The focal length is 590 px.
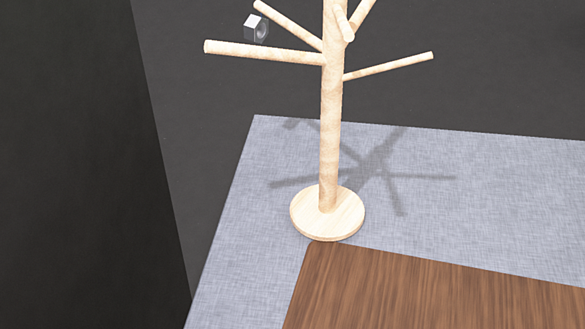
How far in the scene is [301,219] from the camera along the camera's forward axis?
0.81 metres

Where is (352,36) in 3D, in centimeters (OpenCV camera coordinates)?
(5.3, -11.3, 51.5)

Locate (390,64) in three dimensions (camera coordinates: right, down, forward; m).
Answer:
(0.108, -0.110, 0.648)

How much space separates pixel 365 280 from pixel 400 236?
93 mm

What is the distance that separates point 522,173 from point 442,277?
0.25 m

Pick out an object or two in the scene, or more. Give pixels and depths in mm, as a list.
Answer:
- nut (255, 28): 750 mm

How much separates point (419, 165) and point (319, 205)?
0.644 ft

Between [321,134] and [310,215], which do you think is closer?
[321,134]

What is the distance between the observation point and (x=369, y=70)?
0.66m

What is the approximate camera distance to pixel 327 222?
31.65 inches

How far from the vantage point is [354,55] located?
290.0 cm

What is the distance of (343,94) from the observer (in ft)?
8.68

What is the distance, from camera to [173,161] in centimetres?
231.4

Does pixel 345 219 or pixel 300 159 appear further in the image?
pixel 300 159

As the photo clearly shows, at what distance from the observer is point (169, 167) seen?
89.95 inches

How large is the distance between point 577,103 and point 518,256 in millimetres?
2076

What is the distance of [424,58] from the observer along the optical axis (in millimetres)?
630

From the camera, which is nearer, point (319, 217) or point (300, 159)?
point (319, 217)
